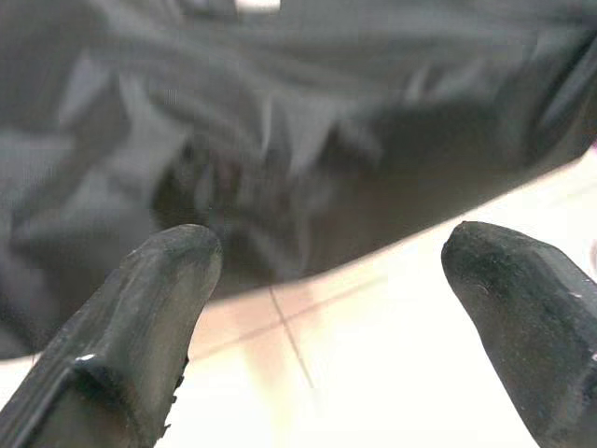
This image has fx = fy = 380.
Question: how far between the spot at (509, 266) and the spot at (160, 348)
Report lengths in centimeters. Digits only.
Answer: 7

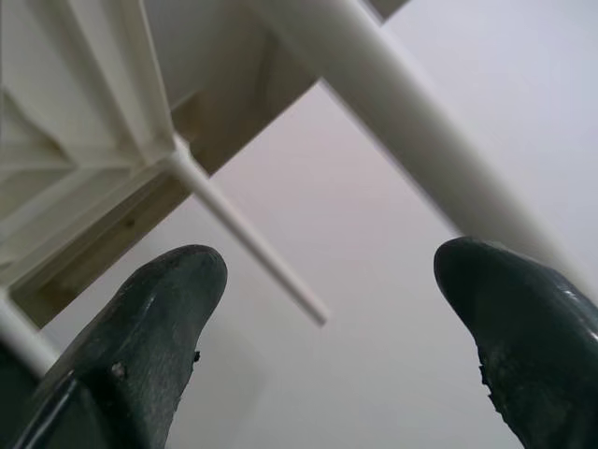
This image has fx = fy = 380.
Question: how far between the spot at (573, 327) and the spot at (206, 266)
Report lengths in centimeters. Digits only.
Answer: 7

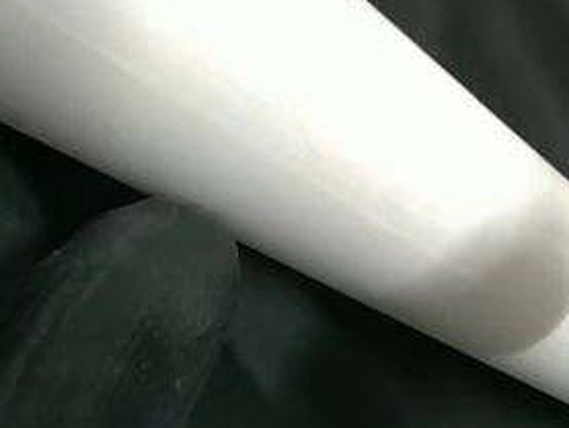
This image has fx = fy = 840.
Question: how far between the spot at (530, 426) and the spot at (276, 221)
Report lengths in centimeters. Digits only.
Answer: 7

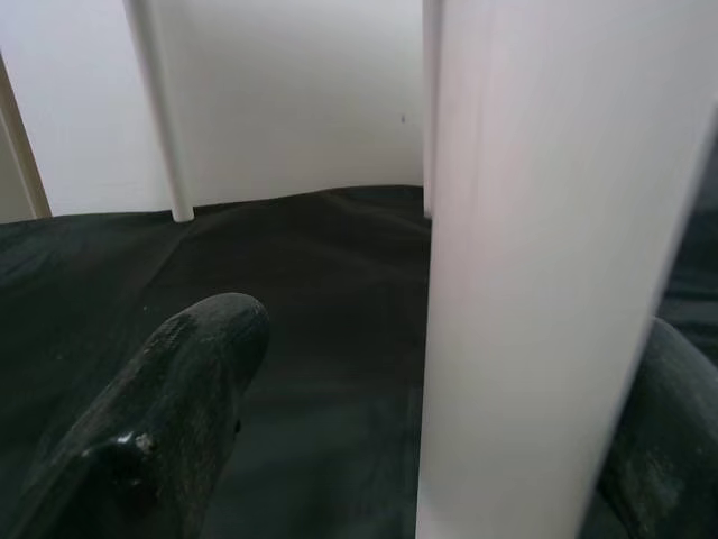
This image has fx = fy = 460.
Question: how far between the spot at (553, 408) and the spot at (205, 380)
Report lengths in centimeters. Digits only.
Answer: 5

